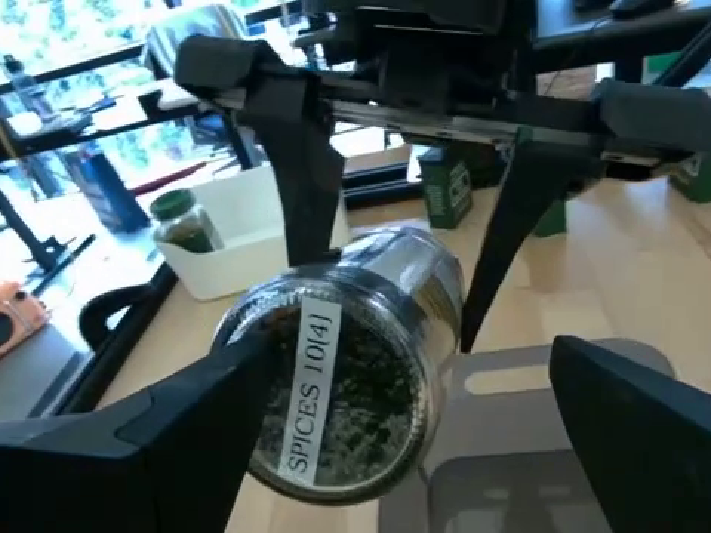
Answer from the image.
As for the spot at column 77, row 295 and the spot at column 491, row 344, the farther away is the spot at column 77, row 295.
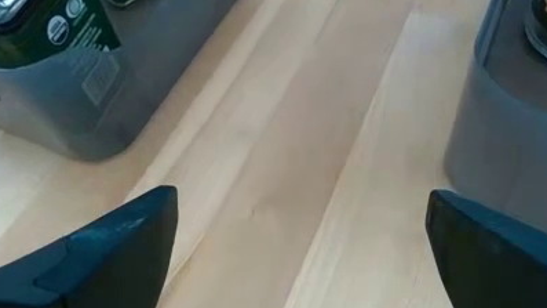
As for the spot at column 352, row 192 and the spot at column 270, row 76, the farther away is the spot at column 270, row 76.
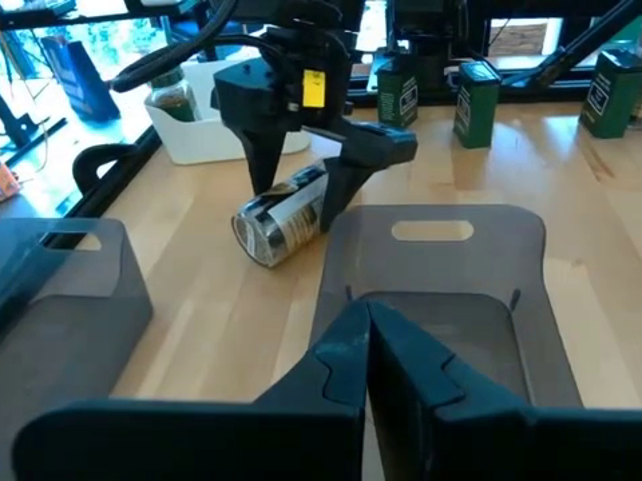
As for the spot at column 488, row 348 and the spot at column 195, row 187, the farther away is the spot at column 195, row 187.
